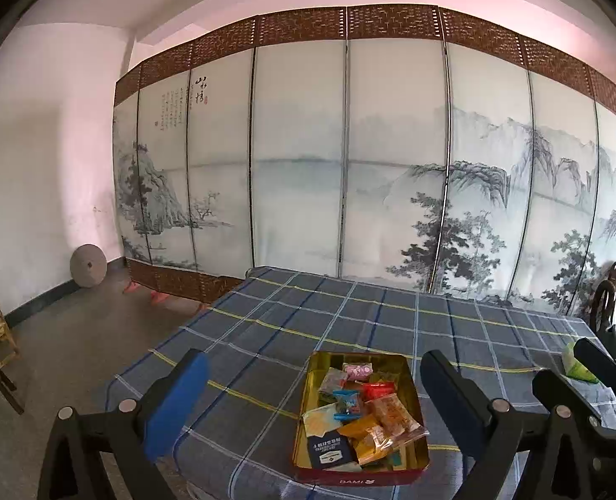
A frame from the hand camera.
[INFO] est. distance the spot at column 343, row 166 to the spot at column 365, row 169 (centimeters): 10.9
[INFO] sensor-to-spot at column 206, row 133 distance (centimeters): 134.5
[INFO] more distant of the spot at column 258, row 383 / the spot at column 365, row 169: spot at column 365, row 169
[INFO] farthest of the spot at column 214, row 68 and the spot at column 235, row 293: spot at column 214, row 68
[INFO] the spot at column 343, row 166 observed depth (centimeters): 120.2
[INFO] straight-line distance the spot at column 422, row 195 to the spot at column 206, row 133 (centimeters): 123.6
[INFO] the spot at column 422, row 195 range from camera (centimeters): 108.9
